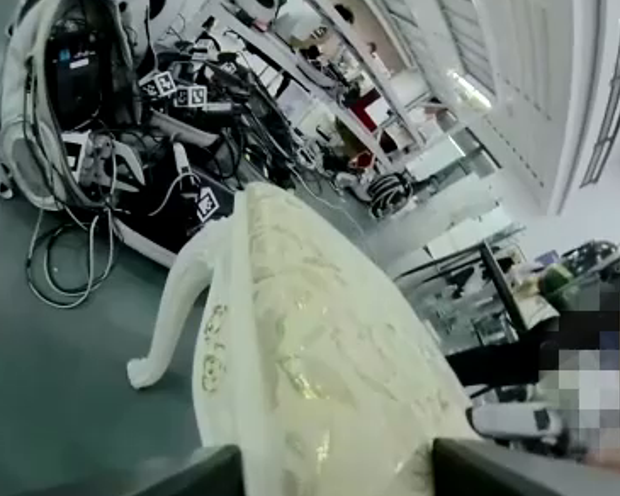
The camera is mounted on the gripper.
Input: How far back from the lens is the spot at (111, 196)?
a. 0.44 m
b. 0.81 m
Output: a
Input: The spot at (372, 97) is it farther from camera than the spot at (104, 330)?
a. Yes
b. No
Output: a
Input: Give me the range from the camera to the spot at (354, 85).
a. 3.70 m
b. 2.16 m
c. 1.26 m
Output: b
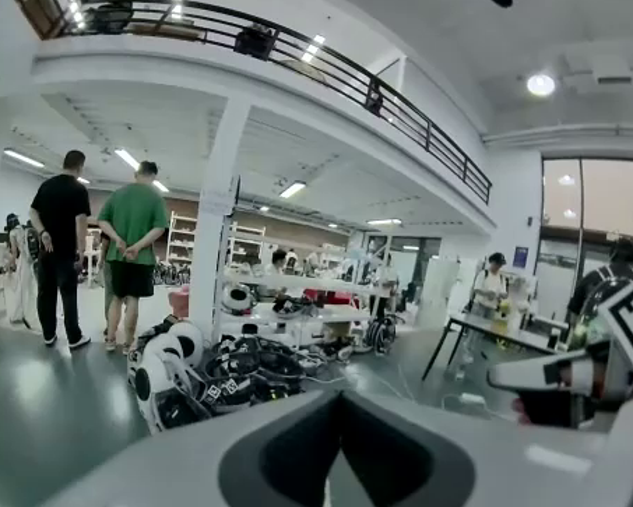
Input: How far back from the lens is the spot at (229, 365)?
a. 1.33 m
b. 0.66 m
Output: a
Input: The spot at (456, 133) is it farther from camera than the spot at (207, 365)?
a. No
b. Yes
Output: b
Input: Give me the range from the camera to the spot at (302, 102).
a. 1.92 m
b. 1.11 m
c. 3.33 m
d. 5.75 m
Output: a
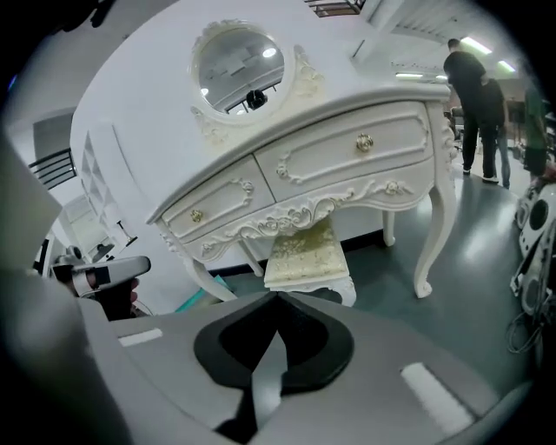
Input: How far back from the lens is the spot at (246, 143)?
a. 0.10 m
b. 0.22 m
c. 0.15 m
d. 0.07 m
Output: b
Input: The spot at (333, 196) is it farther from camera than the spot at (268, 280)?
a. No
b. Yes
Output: a
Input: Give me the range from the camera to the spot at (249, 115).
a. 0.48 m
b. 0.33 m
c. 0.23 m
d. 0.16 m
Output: a
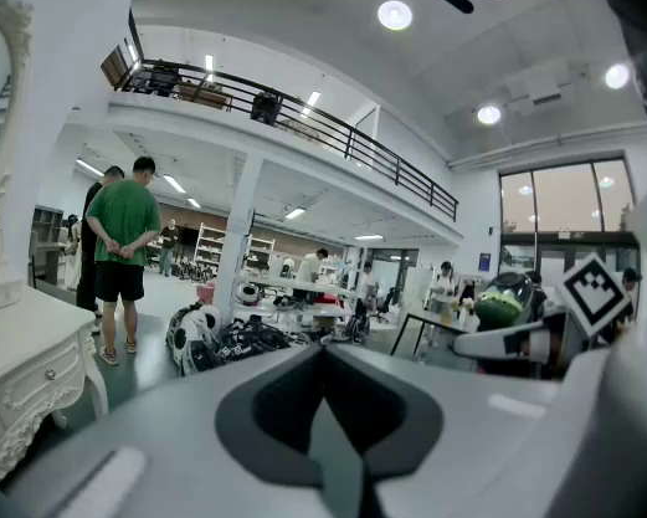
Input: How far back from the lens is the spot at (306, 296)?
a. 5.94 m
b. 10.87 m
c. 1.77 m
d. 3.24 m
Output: d
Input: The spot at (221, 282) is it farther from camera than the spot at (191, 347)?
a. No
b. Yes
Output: b
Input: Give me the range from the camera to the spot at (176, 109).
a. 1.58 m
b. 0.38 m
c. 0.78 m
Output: a
